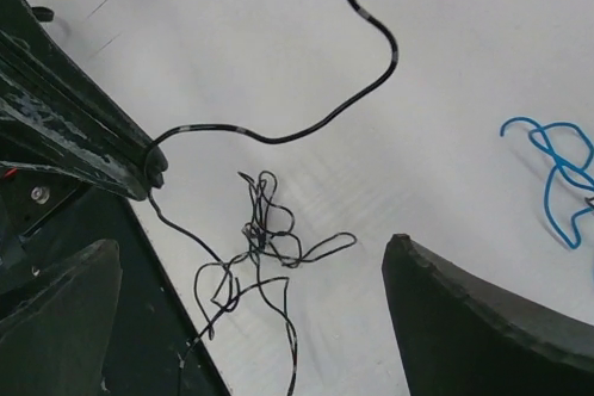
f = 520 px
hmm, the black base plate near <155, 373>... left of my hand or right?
That's left.
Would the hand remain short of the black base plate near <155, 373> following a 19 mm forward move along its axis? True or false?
true
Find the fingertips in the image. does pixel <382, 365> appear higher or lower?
In the image, pixel <382, 365> appears lower than the fingertips.
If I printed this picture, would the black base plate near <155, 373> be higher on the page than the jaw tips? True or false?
False.
